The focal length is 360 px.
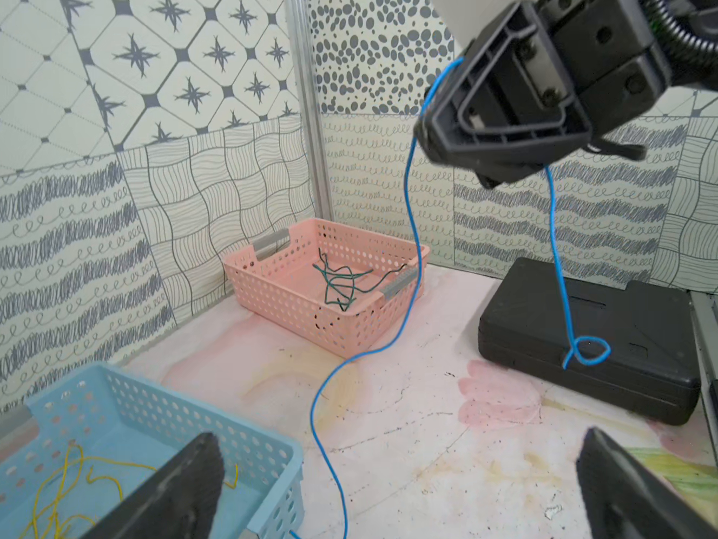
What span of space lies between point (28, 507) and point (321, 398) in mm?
282

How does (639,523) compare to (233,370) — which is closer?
(639,523)

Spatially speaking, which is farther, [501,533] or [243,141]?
[243,141]

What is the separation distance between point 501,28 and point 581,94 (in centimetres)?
4.4

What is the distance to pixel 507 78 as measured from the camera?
0.148 m

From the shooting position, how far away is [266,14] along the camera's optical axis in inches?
27.31

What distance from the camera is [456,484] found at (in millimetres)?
354

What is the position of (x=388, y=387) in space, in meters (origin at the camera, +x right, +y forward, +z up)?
(0.040, 0.468, -0.138)

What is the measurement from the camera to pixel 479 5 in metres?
0.164

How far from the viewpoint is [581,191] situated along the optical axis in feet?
1.875

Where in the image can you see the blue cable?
[415,227]

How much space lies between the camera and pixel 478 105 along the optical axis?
158mm

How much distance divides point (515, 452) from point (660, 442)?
150 millimetres

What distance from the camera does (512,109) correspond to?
0.154 metres

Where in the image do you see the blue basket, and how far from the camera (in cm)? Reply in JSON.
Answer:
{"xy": [203, 408], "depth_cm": 36.6}

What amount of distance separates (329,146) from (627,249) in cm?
63.4

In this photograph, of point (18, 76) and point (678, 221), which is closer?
point (18, 76)

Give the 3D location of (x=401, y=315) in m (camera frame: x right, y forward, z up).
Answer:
(0.070, 0.579, -0.067)

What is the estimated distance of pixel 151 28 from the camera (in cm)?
54.5
